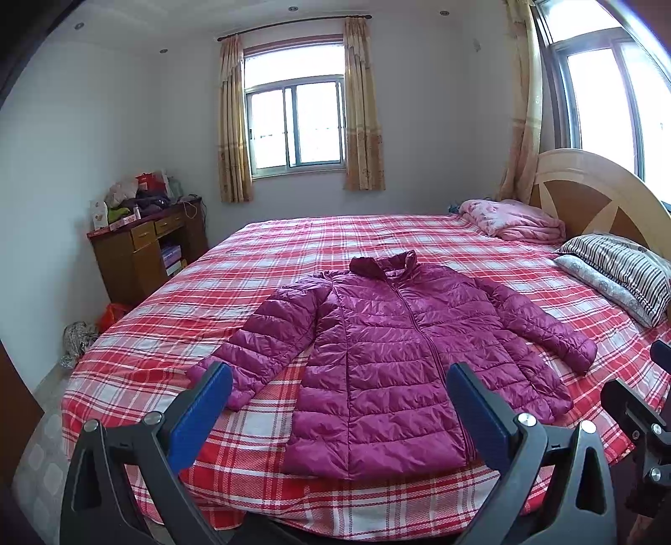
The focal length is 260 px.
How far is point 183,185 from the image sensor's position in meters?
2.301

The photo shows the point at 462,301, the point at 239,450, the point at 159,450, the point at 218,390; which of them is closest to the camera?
the point at 159,450

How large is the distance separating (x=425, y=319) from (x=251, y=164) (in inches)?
98.41

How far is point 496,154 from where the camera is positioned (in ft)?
5.677

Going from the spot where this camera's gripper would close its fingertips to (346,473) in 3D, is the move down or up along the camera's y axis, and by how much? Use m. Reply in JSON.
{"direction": "down", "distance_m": 0.182}

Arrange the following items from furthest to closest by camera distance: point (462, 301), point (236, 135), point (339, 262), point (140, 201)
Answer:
point (236, 135) → point (140, 201) → point (339, 262) → point (462, 301)

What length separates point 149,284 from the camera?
63.22 inches

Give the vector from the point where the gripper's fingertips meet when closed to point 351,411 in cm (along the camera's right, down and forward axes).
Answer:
(1.9, 13.5, 19.7)

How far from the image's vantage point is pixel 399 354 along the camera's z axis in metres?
0.412

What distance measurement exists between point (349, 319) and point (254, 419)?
0.825 feet

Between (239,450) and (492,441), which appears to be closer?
(492,441)

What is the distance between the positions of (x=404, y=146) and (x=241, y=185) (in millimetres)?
1602

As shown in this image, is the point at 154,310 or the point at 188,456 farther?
the point at 154,310

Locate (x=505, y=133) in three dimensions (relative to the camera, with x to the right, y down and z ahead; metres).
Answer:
(1.374, -1.270, 1.505)

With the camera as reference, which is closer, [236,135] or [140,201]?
[140,201]

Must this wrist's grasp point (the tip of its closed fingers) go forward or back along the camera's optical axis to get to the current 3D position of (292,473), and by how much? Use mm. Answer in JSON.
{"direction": "forward", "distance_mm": 126}

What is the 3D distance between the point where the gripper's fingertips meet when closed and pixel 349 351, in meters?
0.302

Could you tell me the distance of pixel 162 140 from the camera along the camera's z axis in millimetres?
2052

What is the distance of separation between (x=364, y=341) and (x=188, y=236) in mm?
2366

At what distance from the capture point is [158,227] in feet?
5.628

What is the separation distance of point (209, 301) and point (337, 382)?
1.546 ft

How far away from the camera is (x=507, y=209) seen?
1137mm

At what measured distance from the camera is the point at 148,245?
5.209ft

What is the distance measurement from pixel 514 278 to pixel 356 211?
191.1 centimetres

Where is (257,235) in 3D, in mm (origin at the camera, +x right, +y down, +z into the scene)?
(-433, -284, 1318)

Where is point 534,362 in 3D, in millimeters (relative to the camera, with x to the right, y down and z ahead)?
(349, 130, 347)

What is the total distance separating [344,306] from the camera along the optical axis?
524mm
